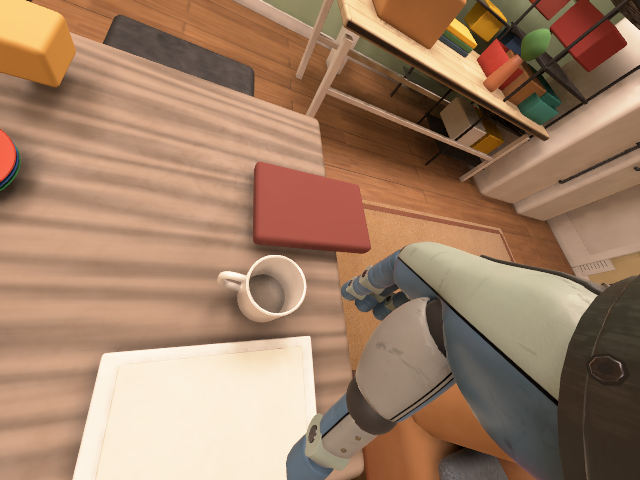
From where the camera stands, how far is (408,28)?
4.507ft

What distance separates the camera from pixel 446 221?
2.155m

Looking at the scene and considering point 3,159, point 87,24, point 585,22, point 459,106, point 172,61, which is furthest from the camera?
point 459,106

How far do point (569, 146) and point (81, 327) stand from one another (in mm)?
3141

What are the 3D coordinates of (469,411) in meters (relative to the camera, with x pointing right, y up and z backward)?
(0.319, -0.366, -0.517)

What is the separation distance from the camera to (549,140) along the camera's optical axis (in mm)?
2163

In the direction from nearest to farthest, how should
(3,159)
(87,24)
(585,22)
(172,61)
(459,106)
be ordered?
(3,159) < (172,61) < (87,24) < (585,22) < (459,106)

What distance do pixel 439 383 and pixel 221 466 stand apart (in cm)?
36.5

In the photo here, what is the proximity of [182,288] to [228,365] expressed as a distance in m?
0.136

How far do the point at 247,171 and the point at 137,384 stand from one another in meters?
0.396

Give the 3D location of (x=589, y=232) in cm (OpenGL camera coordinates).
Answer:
(323.9, 9.0, -291.0)

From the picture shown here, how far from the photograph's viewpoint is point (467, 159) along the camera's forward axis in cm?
245.5

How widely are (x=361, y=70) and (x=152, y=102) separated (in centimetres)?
279.5

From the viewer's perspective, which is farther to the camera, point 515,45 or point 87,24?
point 515,45

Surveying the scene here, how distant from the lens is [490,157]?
2.329m

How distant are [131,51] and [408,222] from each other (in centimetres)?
179.9

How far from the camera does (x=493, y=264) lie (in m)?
0.070

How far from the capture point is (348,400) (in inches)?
3.30

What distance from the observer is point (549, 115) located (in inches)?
76.87

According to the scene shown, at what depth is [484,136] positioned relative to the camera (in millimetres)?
2268

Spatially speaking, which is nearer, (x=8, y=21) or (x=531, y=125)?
(x=8, y=21)

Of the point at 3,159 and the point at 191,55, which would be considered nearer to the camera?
the point at 3,159

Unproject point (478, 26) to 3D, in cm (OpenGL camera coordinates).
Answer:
(137.0, 184.5, -209.2)
